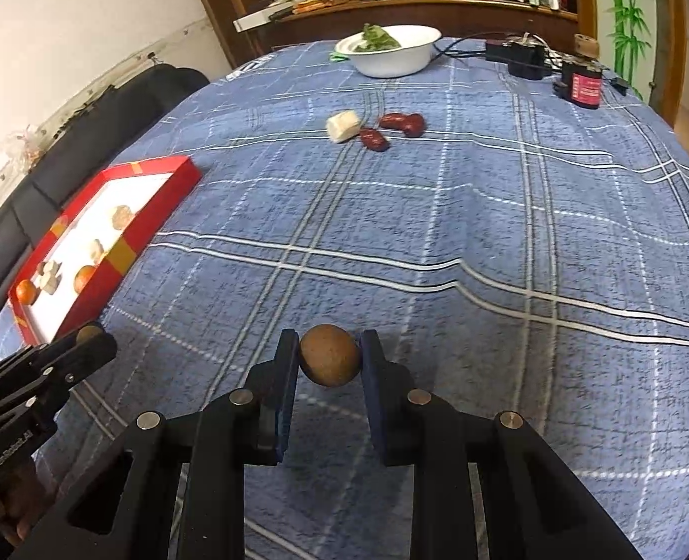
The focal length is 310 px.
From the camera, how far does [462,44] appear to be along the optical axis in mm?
392

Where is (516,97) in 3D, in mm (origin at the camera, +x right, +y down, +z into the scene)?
(168, -170, 221)

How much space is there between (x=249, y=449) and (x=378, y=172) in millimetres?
212

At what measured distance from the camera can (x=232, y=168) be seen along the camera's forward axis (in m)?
0.287

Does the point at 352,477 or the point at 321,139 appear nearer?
the point at 352,477

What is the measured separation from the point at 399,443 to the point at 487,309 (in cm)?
10.1

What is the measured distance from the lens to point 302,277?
0.183 m

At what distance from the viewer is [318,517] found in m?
0.101

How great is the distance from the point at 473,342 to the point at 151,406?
18.4 centimetres

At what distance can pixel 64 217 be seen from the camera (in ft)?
1.042

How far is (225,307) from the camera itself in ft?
0.597

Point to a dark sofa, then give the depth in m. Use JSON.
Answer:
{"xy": [97, 140], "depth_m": 0.859}

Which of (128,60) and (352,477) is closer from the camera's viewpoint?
(352,477)

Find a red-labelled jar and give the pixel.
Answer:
[584,86]

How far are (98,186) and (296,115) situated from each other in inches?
13.79

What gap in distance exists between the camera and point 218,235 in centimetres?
22.5

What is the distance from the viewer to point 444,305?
0.150 meters

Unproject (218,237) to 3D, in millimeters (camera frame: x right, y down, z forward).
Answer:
(-98, -33, 224)

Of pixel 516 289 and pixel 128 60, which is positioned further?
pixel 128 60
